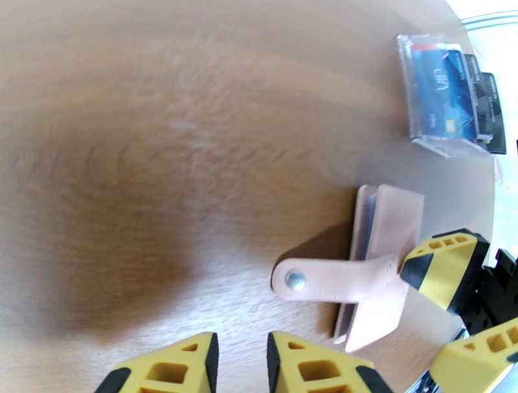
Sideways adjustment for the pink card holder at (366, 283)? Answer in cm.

Right by 6.4 centimetres

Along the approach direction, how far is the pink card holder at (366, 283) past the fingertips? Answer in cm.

~4.3 centimetres

